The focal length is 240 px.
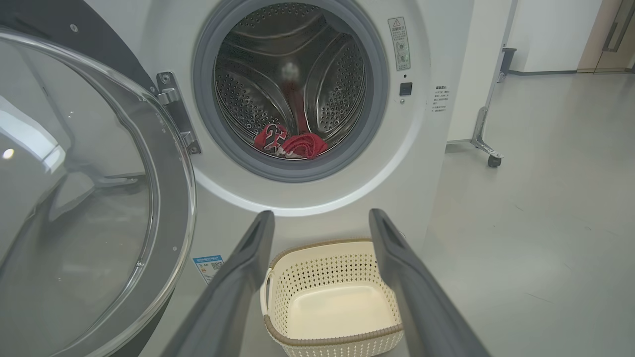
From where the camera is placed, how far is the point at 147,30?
312mm

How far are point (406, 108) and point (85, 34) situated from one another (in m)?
0.435

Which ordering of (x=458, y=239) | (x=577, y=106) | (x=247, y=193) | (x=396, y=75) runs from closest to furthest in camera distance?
1. (x=396, y=75)
2. (x=247, y=193)
3. (x=458, y=239)
4. (x=577, y=106)

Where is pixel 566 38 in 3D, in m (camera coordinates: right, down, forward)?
(2.495, -1.379, 2.250)

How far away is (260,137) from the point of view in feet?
1.635

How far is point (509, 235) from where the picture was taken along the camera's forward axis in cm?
70.0

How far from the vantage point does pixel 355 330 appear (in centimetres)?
49.3

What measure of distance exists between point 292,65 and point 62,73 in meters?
0.549

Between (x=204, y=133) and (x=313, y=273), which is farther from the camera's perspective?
(x=313, y=273)

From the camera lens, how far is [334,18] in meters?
0.357

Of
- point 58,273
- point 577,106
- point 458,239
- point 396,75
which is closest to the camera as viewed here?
point 58,273

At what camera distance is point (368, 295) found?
0.553 meters

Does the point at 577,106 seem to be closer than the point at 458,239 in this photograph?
No

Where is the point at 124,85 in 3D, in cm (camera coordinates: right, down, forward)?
(-17.4, -8.2, 21.2)

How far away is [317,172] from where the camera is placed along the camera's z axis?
1.553 feet

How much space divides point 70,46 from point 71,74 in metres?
0.032

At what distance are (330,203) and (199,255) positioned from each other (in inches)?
11.97

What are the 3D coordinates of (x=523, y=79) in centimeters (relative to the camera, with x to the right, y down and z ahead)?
(213.0, -99.7, 240.2)

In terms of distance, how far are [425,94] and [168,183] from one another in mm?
408

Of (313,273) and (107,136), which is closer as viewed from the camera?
(107,136)

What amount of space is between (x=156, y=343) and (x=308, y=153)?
1.687 ft

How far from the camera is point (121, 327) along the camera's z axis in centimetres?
21.3

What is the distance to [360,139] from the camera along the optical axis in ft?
1.457
